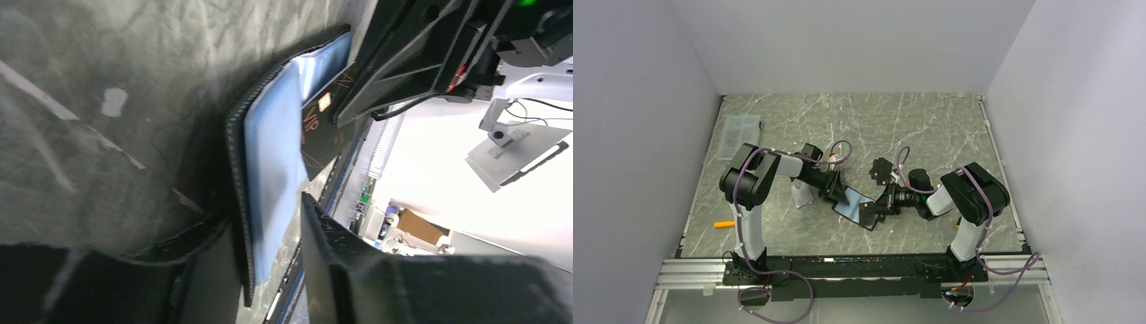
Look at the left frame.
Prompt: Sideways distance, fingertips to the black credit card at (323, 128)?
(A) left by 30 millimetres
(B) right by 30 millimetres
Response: B

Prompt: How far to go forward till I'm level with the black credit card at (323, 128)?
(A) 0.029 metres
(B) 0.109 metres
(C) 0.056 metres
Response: C

